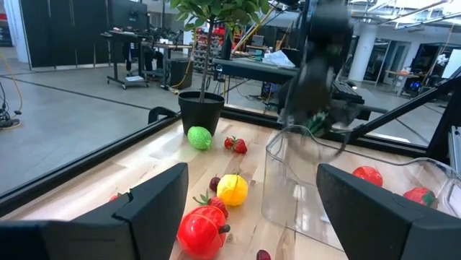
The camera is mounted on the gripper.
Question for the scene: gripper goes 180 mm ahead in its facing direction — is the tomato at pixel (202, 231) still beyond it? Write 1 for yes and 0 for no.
0
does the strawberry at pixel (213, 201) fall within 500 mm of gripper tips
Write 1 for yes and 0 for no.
1
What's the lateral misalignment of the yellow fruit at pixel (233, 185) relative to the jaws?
left: 10 mm
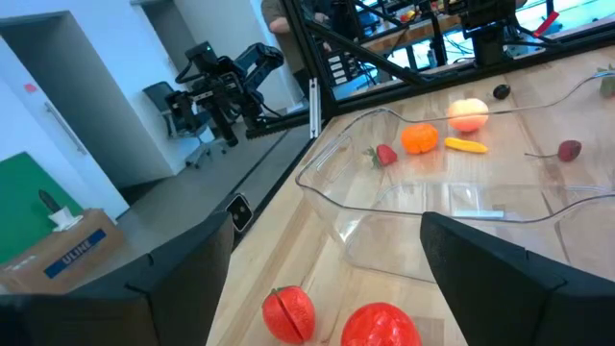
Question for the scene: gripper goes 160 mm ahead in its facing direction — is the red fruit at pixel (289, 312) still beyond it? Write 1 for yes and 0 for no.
0
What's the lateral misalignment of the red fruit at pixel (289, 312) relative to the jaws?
left: 24 mm
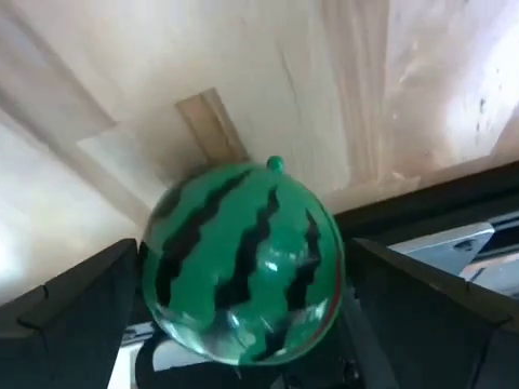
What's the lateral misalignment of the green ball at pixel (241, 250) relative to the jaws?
left: 5 mm
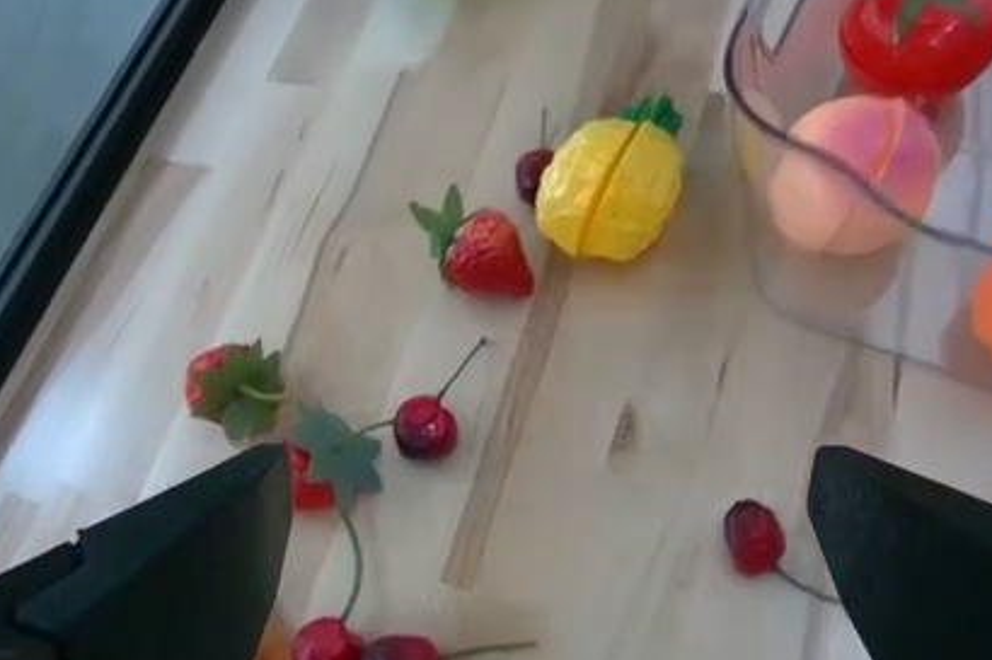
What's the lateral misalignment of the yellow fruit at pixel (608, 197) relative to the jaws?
right: 33 mm
